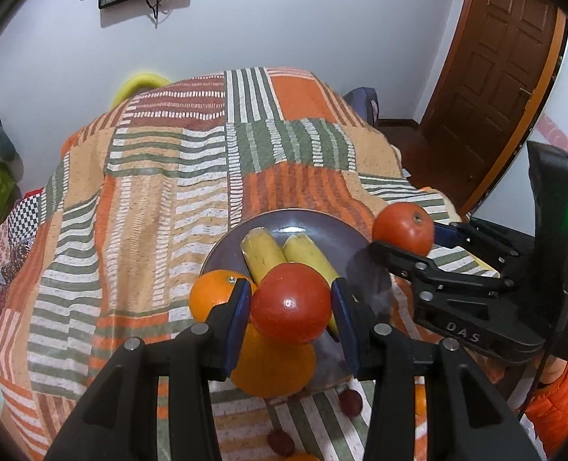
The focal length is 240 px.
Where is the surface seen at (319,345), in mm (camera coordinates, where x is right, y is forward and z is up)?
(32, 199, -108)

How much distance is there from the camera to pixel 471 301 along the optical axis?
8.7 cm

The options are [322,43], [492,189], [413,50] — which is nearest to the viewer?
[492,189]

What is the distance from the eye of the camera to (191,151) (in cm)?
33.7

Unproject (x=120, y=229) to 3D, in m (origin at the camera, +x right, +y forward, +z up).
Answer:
(-0.196, 0.231, 0.000)

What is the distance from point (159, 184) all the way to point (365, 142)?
1.193 feet

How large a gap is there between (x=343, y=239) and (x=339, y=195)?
108 millimetres

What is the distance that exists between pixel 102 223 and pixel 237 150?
8.86 inches

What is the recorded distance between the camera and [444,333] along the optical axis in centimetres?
9.1

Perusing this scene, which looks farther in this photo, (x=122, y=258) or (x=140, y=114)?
(x=140, y=114)

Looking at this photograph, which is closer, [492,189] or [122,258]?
[122,258]

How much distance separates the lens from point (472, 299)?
0.088m

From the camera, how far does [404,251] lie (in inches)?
5.52

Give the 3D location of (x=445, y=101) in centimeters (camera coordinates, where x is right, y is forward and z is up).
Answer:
(133.0, 138.6, 106.7)

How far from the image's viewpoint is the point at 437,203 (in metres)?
0.325

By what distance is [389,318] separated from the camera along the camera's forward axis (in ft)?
0.653

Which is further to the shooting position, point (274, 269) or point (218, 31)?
point (218, 31)

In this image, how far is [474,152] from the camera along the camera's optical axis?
131.6cm

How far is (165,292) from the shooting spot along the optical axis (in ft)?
0.715

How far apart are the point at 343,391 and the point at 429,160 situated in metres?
1.865

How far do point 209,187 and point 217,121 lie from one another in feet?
0.478

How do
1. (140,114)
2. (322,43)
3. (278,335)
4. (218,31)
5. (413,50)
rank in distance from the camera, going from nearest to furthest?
(278,335)
(140,114)
(218,31)
(322,43)
(413,50)

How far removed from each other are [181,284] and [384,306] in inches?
8.00
